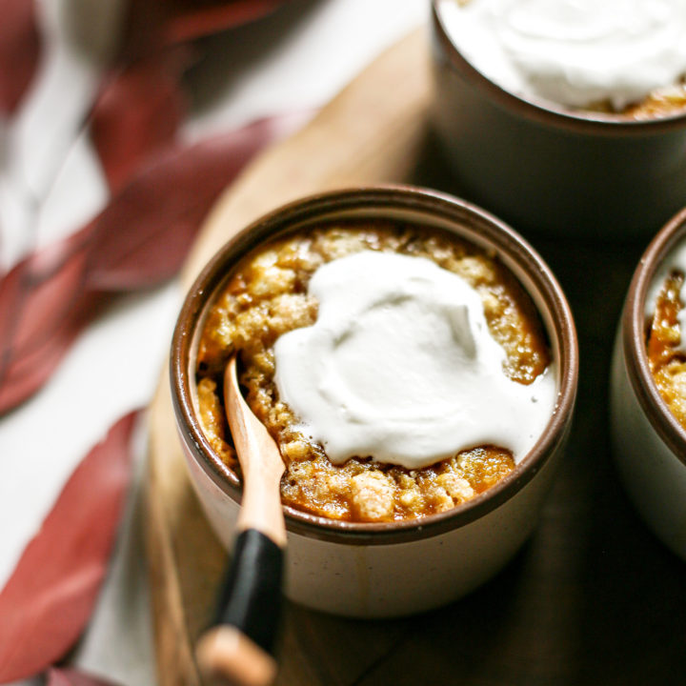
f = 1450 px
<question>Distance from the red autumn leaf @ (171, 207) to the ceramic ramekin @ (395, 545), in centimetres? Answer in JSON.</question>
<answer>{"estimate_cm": 15.6}</answer>
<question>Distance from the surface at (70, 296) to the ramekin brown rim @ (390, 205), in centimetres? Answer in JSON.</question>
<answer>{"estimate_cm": 11.8}</answer>
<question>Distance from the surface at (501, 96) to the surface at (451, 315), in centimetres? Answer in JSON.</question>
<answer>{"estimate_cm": 6.3}</answer>
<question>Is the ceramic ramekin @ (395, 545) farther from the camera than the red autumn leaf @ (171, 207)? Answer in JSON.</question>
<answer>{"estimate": false}</answer>
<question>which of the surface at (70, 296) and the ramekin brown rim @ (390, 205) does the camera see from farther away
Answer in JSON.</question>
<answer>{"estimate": "surface at (70, 296)"}</answer>
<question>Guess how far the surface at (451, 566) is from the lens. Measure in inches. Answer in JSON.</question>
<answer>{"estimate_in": 12.2}</answer>
